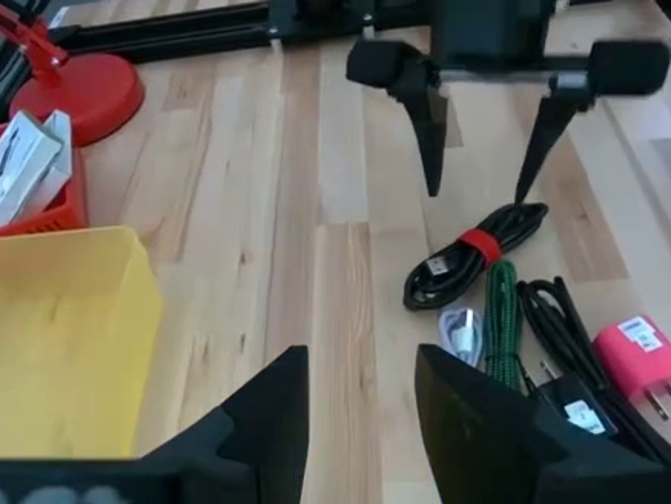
Fingertips: closer than 200 millimetres to the pink charger @ column 644, row 361?

No.

